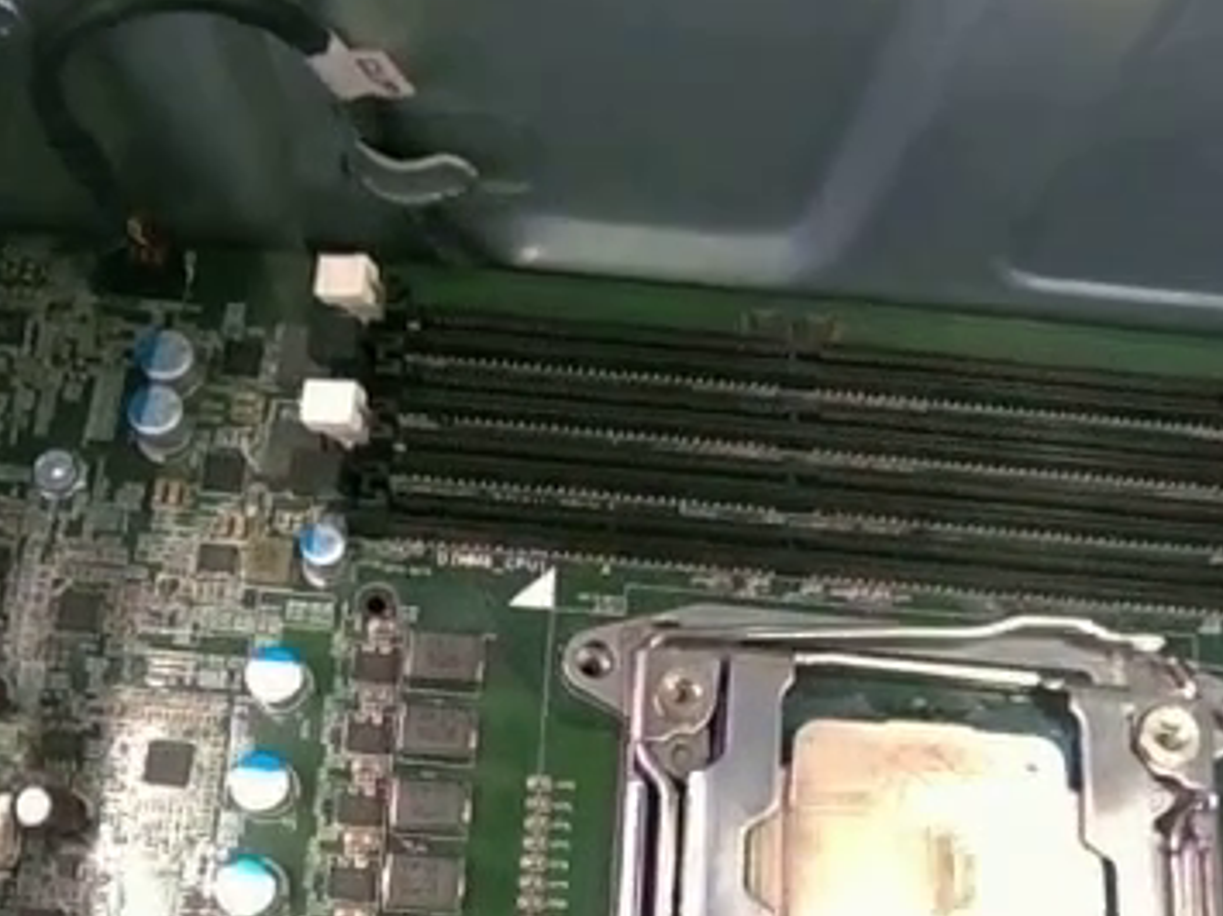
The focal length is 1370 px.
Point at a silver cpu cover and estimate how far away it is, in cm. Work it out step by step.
Location: (921, 903)
Endpoints: (617, 890), (1220, 910)
Size in pixels = sqrt((1220 - 617)^2 + (910 - 890)^2) = 603 px
Physical size: about 8.3 cm
Depth = focal length * physical size / size in pixels = 1370 * 8.3 / 603 = 18.9 cm
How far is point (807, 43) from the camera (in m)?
0.169
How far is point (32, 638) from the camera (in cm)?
19.7
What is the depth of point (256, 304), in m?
0.215
